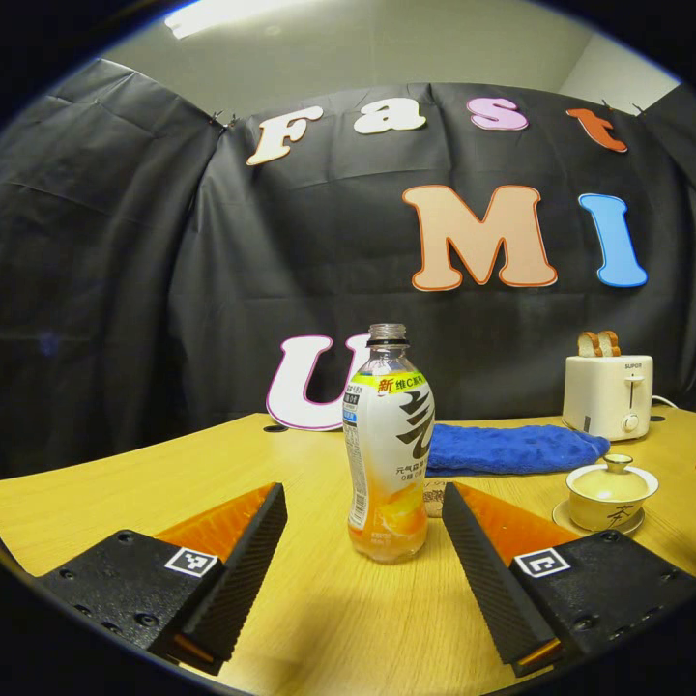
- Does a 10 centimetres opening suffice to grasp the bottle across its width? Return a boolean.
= true
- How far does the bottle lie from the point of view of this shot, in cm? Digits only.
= 16.6
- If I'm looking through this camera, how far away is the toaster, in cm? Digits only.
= 37.3
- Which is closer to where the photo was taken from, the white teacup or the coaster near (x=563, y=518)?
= white teacup
